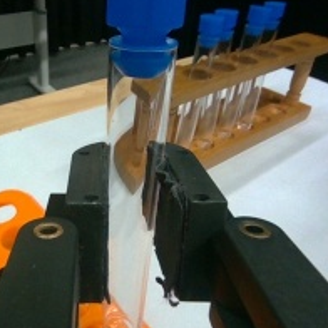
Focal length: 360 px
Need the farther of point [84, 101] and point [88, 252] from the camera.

point [84, 101]

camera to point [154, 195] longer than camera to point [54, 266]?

yes

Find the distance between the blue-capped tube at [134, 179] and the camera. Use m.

0.078 m

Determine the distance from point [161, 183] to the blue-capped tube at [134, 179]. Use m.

0.008 m

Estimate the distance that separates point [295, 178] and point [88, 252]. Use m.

0.289 m

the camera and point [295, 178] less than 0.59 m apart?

yes

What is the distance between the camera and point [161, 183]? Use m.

0.083 m

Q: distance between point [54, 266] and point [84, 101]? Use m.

0.412 m

